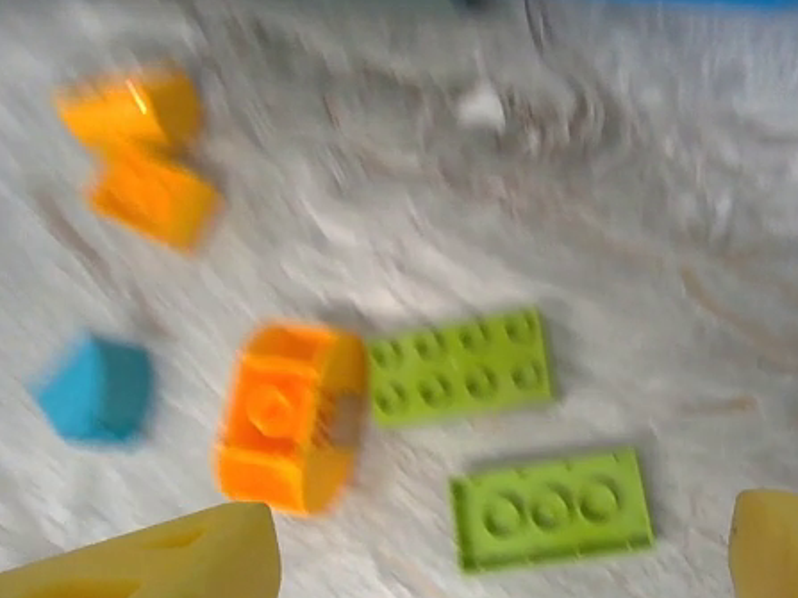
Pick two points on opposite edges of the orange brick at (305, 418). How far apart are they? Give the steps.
Real size ≈ 4.7 cm
Opposite edges: (230, 401), (360, 432)
Size in the image = √((360 − 230)² + (432 − 401)²) = 134 px
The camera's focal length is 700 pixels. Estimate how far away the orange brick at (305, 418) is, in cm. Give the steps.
Depth = focal length × real size / size in the image = 700 × 4.7 / 134 = 24.6 cm
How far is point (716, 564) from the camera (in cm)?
21.9
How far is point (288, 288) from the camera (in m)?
0.286
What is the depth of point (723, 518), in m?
0.222
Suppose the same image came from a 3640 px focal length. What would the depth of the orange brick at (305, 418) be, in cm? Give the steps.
Depth = focal length × real size / size in the image = 3640 × 4.7 / 134 = 127.7 cm
